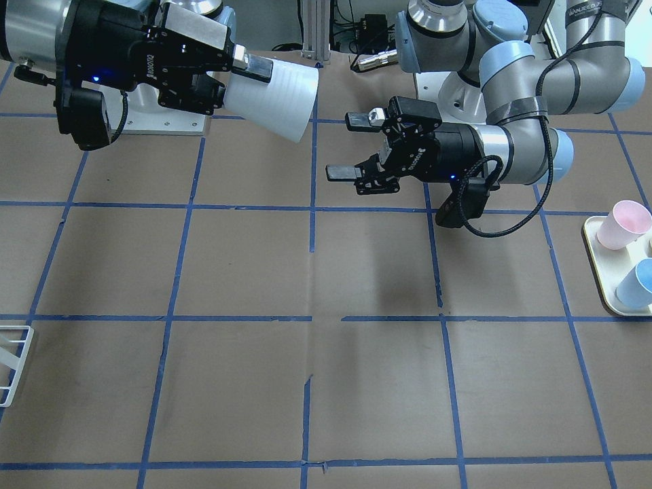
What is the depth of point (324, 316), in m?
0.85
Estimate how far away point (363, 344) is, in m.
0.83
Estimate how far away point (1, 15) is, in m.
0.39
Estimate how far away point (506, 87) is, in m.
0.63
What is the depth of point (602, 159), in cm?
108.0
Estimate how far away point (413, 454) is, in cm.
74.7
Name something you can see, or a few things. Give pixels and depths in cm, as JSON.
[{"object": "white wire cup rack", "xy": [9, 344], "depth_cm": 79.7}, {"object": "pink plastic cup", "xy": [627, 221], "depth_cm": 93.8}, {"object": "cream plastic tray", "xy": [636, 279], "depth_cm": 84.7}]
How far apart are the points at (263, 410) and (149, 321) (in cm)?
26.0
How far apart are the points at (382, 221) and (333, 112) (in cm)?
31.6
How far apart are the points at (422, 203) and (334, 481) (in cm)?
55.3
